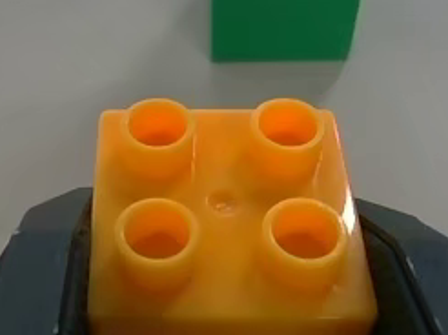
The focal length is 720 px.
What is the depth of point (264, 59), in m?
0.17
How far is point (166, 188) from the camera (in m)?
0.09
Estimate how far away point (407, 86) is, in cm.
16.0
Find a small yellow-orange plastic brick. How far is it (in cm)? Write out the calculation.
Location: (232, 304)
Edge pixels: (91, 271), (366, 271)
Span in pixels = 366 - 91 = 275 px
Actual span ≈ 3.0 cm
Distance = focal length × actual span / span in pixels = 720 × 3.0 / 275 = 7.9 cm
